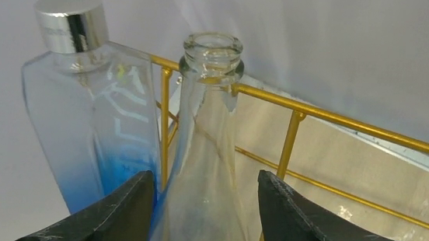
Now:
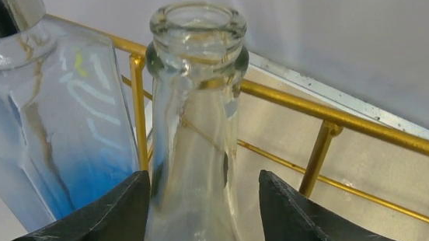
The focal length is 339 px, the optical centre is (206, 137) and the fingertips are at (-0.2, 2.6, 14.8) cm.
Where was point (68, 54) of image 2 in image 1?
[117, 67]
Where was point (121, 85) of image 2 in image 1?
[153, 90]
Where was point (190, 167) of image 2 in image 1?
[201, 158]
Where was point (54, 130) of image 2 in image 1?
[101, 124]
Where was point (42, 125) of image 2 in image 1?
[94, 118]
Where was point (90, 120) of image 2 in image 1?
[121, 121]
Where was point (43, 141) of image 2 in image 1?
[93, 130]
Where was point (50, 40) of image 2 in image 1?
[107, 56]
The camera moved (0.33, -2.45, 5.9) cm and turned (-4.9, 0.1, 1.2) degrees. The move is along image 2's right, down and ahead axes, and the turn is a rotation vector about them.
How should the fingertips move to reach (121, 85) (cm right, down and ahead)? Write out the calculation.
Same point in image 1: (153, 90)
Lens distortion: small
Corrected for the turn = (153, 90) rotated by (4.9, -0.1, -1.2) degrees = (150, 61)
Shift in x = 150 - 121 = 29 px
Pixels from centre = 150 - 206 = -56 px
Depth = (focal length * move right - pixels from centre * move ahead) / shift = (339 * 0.33 - (-56) * 5.9) / 29 = (111.87 - (-330.4)) / 29 = 442.27 / 29 = 15.3 cm
Right of the camera = (x - centre x) * depth / focal length = (121 - 206) * 15.3 / 339 = -3.8 cm
Down from the camera = (y - centre y) * depth / focal length = (85 - 137) * 15.3 / 339 = -2.3 cm
Offset = (right, down, depth) - fingertips = (-3.8, -2.3, 15.3) - (-0.2, 2.6, 14.8) = (-3.6, -4.9, 0.5) cm
Between the fingers? no
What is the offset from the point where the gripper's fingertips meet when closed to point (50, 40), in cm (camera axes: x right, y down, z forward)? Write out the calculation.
Same point in image 1: (107, 56)
Lens distortion: small
Corrected for the turn = (107, 56) rotated by (4.9, -0.1, -1.2) degrees = (102, 27)
Shift in x = 102 - 50 = 52 px
Pixels from centre = 102 - 206 = -104 px
Depth = (focal length * move right - pixels from centre * move ahead) / shift = (339 * 0.33 - (-104) * 5.9) / 52 = (111.87 - (-613.6)) / 52 = 725.47 / 52 = 14.0 cm
Right of the camera = (x - centre x) * depth / focal length = (50 - 206) * 14.0 / 339 = -6.4 cm
Down from the camera = (y - centre y) * depth / focal length = (40 - 137) * 14.0 / 339 = -4.0 cm
Offset = (right, down, depth) - fingertips = (-6.4, -4.0, 14.0) - (-0.2, 2.6, 14.8) = (-6.2, -6.6, -0.8) cm
Between the fingers? no
